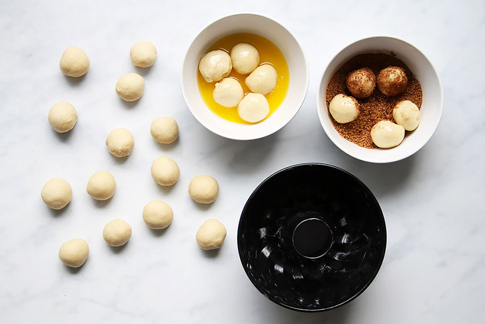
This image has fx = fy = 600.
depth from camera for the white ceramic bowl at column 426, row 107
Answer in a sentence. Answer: From where the picture was taken, the white ceramic bowl at column 426, row 107 is about 904 mm away.
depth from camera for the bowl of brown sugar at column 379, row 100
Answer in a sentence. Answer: From where the picture was taken, the bowl of brown sugar at column 379, row 100 is about 922 mm away.
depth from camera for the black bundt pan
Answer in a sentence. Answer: From where the picture was taken, the black bundt pan is about 906 mm away.
